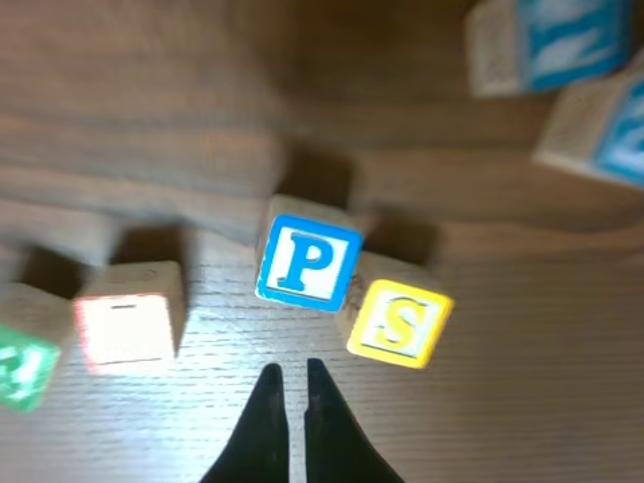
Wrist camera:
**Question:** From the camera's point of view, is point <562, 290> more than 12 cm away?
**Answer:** Yep.

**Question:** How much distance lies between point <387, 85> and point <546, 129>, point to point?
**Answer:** 6.6 cm.

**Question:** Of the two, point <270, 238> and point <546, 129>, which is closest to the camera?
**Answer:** Point <270, 238>.

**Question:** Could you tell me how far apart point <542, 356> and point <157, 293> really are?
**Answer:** 17.3 cm.

